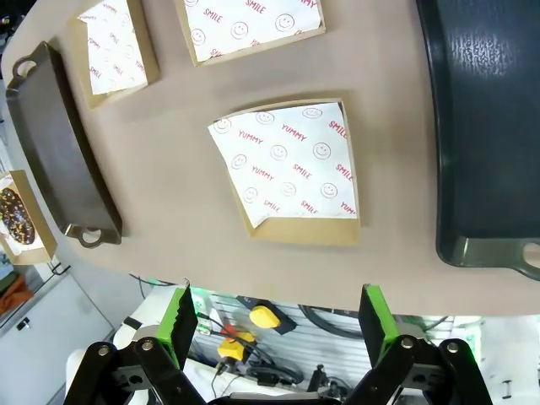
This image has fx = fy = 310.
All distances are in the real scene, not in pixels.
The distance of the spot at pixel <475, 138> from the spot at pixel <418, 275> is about 17.2 cm.
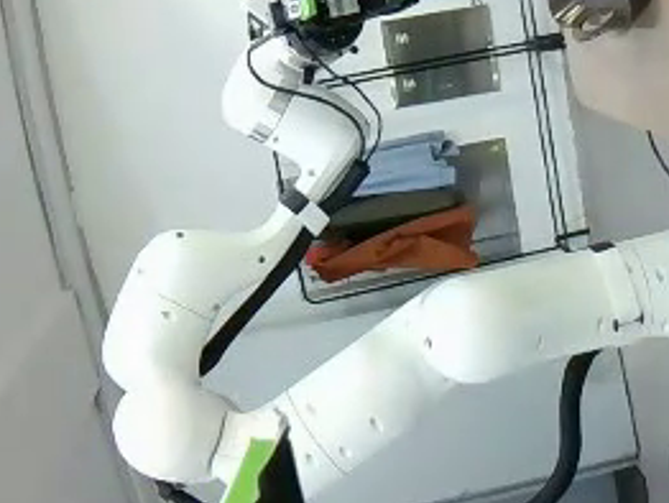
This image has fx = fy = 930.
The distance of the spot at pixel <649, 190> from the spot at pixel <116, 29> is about 259.6 cm.
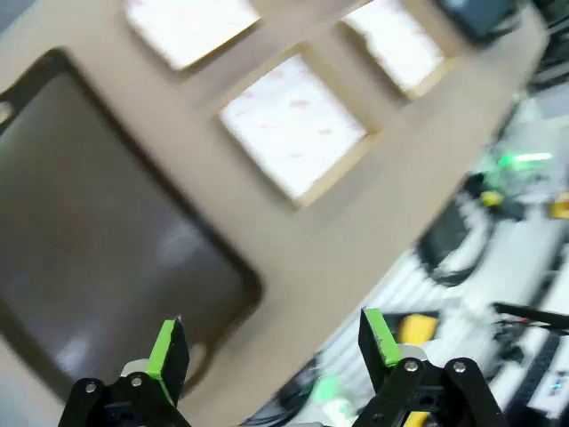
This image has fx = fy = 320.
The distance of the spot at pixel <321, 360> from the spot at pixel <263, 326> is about 22.9 cm.
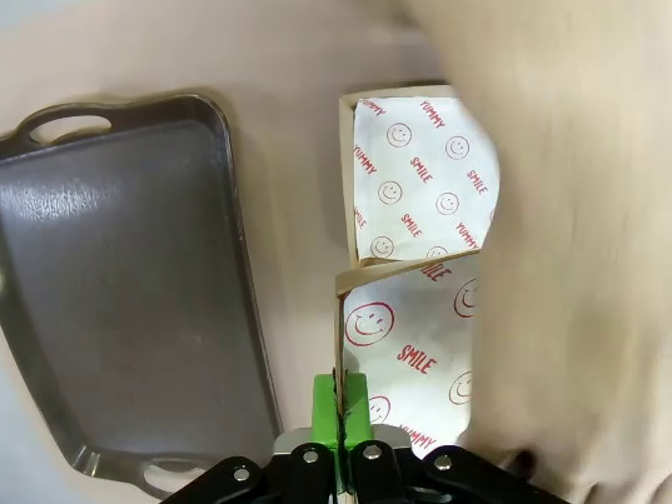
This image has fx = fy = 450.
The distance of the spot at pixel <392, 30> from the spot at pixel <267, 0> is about 9.3 cm.
